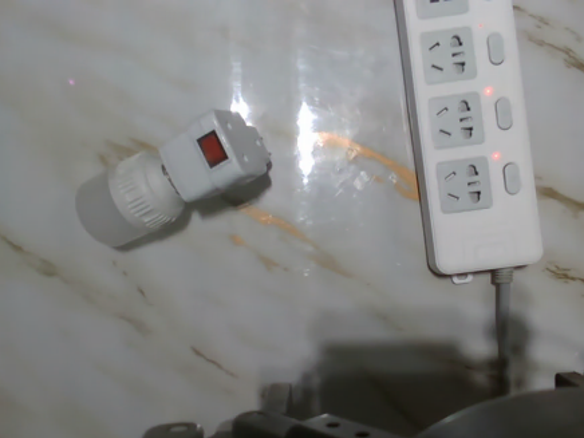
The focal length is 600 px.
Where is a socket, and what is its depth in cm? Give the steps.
Pixel: (456, 109)
Edge pixels: (430, 123), (481, 117)
Apparent span = √((481 - 430)² + (123 - 117)²) = 51 px
Real span ≈ 3.4 cm
Distance from the camera = focal length · real span / apparent span = 600 · 3.4 / 51 = 40.0 cm
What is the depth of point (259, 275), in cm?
42.5
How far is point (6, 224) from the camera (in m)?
0.422
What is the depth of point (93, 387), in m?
0.426
